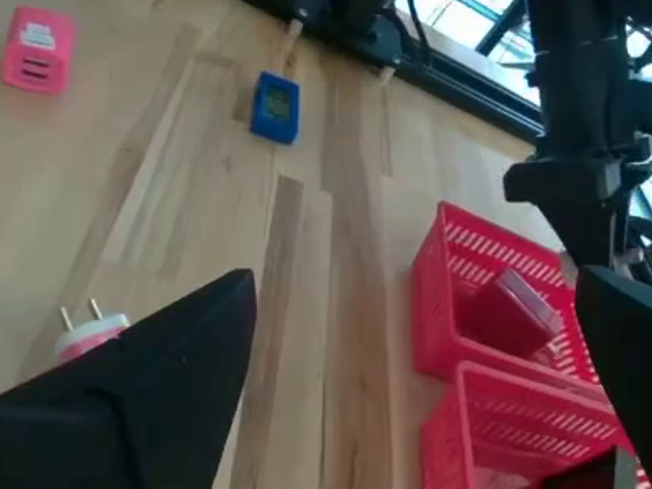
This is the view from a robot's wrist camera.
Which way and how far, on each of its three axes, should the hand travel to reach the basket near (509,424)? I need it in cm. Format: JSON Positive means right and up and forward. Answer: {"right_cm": 7.0, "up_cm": -18.7, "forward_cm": 15.4}
